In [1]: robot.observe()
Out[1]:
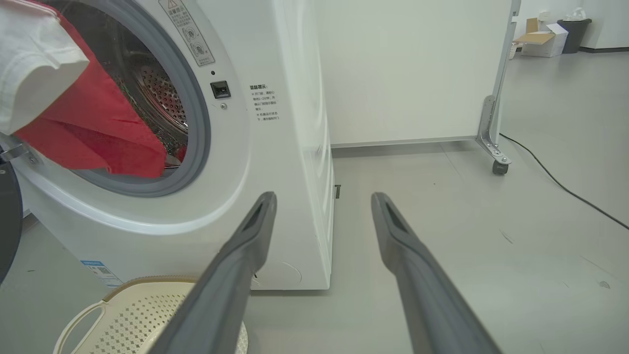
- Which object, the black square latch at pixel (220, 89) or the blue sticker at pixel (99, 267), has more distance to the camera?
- The blue sticker
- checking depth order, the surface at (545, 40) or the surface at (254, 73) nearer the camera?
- The surface at (254, 73)
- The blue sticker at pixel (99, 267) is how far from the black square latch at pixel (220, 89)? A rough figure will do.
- 0.52 m
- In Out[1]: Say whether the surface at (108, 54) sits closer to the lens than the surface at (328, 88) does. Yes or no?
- Yes
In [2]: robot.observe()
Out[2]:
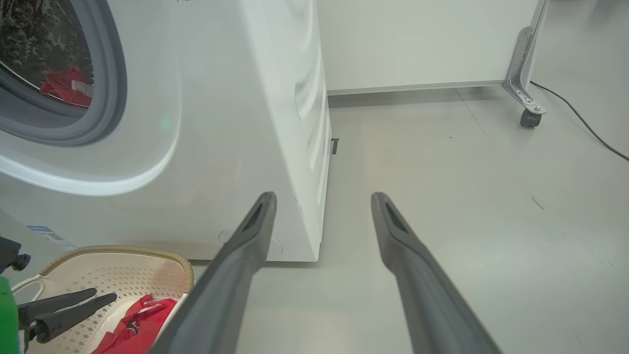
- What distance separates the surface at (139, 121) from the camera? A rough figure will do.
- 0.26 m
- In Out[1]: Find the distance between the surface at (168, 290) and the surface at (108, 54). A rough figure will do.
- 0.55 m
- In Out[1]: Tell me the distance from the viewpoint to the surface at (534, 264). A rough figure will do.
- 0.53 m
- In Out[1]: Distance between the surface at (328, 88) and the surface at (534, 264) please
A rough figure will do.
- 0.74 m
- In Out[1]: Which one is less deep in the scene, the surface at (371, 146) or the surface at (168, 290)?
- The surface at (168, 290)
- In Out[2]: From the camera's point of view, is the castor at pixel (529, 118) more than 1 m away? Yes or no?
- No
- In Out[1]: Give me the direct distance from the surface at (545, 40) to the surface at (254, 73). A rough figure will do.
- 2.85 m
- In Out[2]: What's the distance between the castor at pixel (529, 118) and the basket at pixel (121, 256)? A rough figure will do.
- 0.96 m
